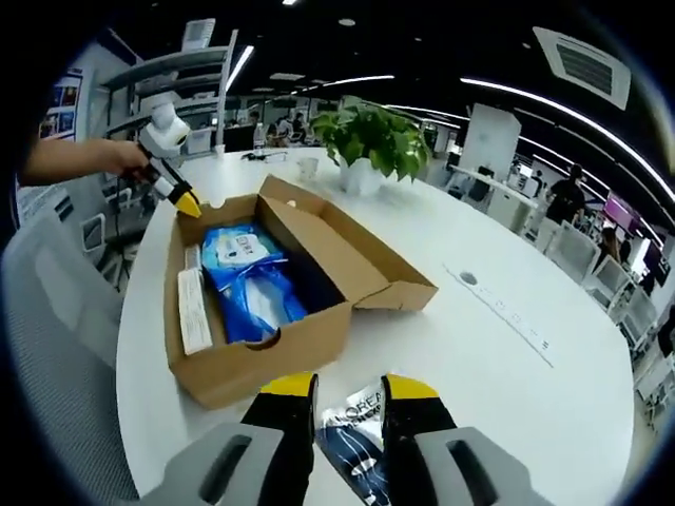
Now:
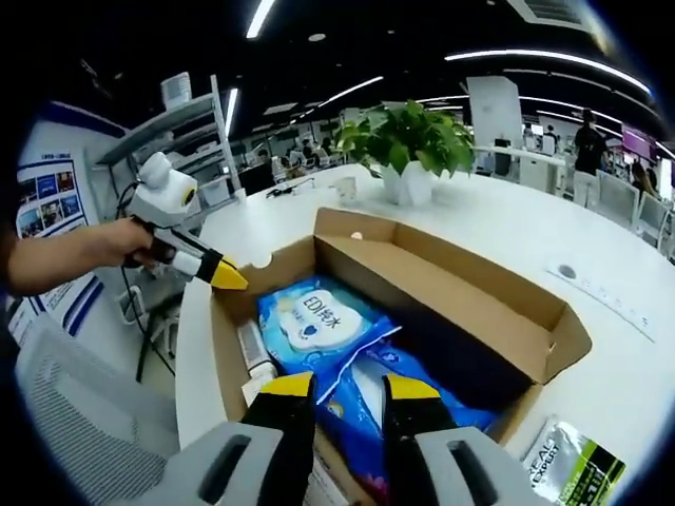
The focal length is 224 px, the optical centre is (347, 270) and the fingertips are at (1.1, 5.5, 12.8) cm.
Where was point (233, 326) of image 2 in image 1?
[183, 245]
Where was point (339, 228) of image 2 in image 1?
[279, 194]
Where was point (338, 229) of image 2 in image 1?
[278, 194]
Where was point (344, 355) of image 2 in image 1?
[244, 267]
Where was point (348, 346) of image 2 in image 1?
[250, 263]
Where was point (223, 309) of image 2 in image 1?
[180, 231]
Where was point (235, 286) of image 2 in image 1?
[192, 213]
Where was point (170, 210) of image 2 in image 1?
[165, 147]
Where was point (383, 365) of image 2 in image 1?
[266, 278]
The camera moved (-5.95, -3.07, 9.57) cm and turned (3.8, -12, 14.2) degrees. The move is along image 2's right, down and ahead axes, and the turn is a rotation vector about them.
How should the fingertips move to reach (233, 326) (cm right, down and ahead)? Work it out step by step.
Match in image 1: (183, 245)
Lens distortion: too large to triangulate
Depth by eye ~ 24.7 cm
Right of the camera ~ -14.2 cm
Down from the camera ~ 7.0 cm
From the fingertips = (right, down, depth) - fingertips = (-14.2, 7.0, 24.7) - (1.1, 5.5, 12.8) = (-15.3, 1.5, 11.9) cm
Would closing now pinch that exact spot? no
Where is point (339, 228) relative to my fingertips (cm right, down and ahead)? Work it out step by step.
Match in image 1: (279, 194)
Lens distortion: too large to triangulate
Depth by eye ~ 31.5 cm
Right of the camera = (x - centre x) * depth / focal length = (339 - 347) * 31.5 / 224 = -1.1 cm
Down from the camera = (y - centre y) * depth / focal length = (228 - 270) * 31.5 / 224 = -5.9 cm
From the fingertips = (right, down, depth) - fingertips = (-1.1, -5.9, 31.5) - (1.1, 5.5, 12.8) = (-2.2, -11.4, 18.7) cm
Would closing now pinch that exact spot? no
